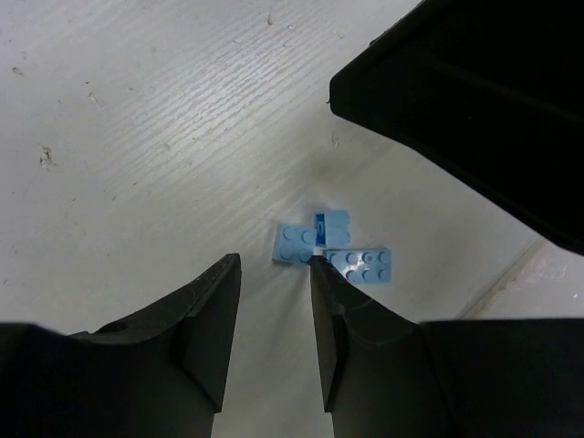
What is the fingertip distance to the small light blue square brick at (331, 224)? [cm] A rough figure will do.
3
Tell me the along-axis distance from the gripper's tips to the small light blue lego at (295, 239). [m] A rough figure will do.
0.01
